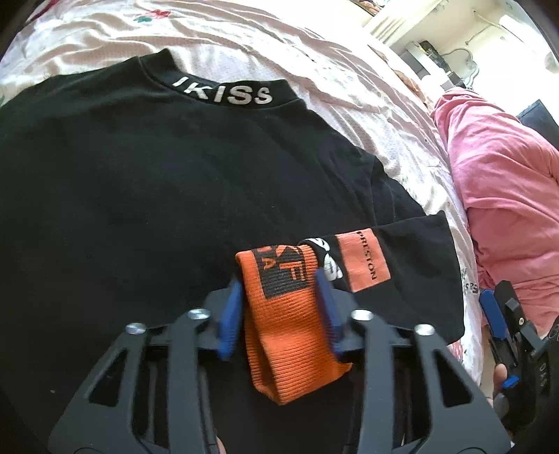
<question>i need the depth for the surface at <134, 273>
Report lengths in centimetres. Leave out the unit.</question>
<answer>9.2</answer>
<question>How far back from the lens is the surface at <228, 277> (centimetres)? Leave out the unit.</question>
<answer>11.5</answer>
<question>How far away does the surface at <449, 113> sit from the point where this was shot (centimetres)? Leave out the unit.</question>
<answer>45.6</answer>
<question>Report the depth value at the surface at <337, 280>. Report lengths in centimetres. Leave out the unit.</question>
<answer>13.3</answer>
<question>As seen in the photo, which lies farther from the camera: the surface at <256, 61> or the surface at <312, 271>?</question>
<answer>surface at <256, 61></answer>
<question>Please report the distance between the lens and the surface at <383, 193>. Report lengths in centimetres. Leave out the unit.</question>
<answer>20.7</answer>
